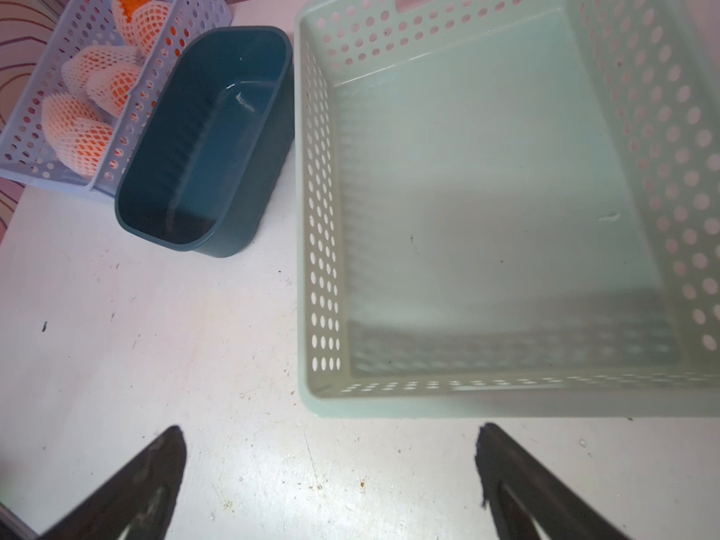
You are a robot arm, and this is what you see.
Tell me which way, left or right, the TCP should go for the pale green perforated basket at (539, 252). right
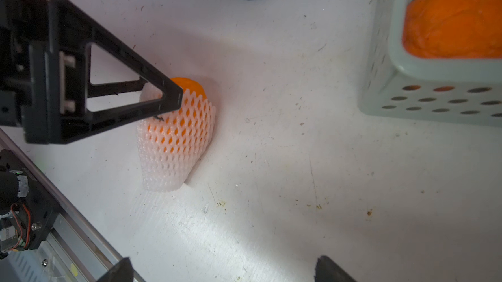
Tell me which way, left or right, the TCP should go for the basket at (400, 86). right
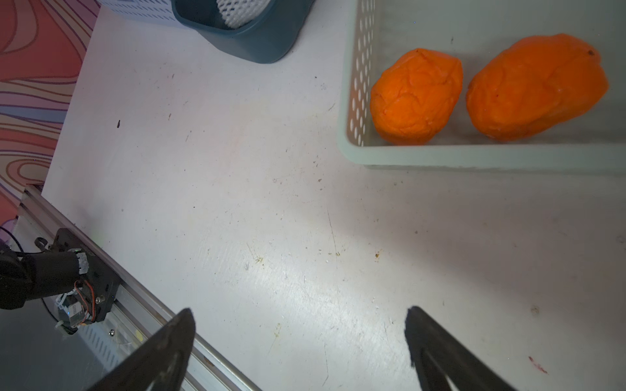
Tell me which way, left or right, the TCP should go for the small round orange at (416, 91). right
